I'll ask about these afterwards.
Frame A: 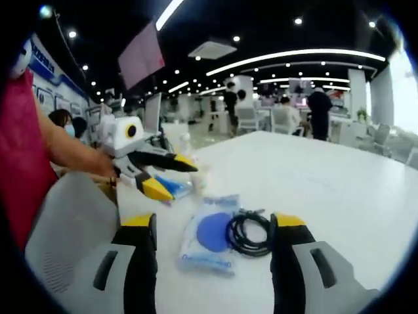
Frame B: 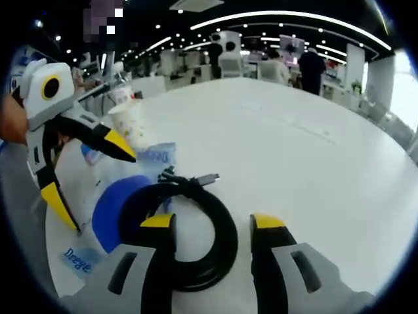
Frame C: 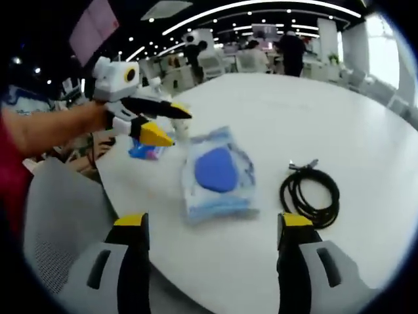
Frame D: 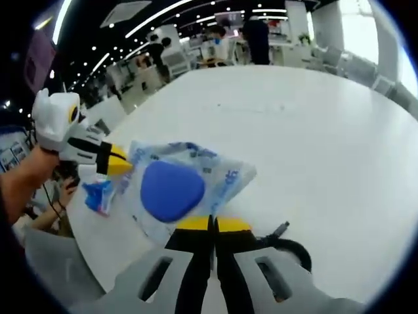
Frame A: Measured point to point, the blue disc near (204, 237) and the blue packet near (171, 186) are 8.1 inches apart.
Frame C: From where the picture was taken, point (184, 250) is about 6.4 inches away.
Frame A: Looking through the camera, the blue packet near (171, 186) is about 16.4 inches away.
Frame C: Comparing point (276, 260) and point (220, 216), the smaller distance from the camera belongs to point (276, 260).
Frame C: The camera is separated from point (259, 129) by 13.3 inches.
